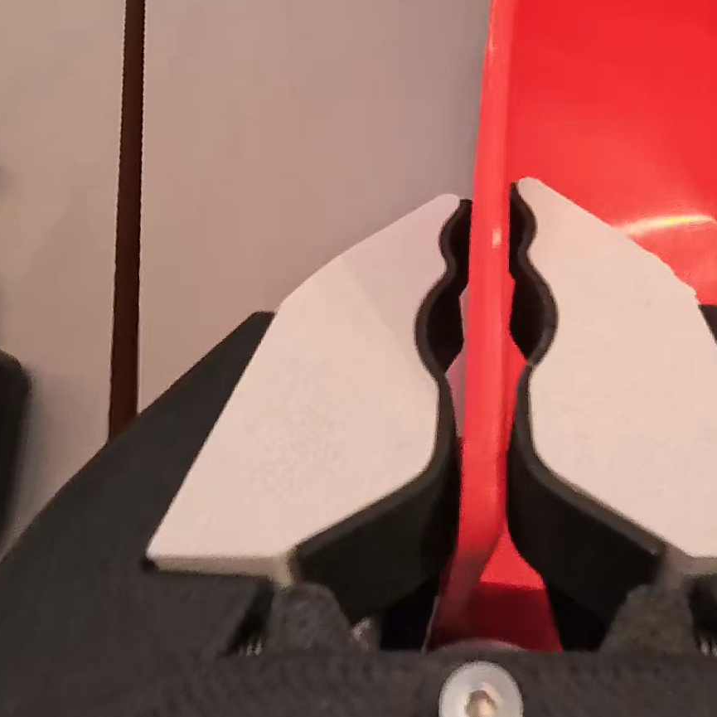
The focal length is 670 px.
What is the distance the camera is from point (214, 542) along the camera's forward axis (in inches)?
2.83

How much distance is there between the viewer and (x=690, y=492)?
0.218 ft

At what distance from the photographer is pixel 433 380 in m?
0.083

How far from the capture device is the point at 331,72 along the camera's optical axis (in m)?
0.302

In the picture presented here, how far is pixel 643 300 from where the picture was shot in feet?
0.290

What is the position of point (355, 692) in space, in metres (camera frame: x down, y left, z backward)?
(0.024, -0.001, -0.056)

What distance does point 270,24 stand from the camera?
31.2cm

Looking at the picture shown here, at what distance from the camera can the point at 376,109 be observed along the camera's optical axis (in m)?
0.295

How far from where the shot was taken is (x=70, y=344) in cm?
29.0

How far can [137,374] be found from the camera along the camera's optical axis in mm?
293
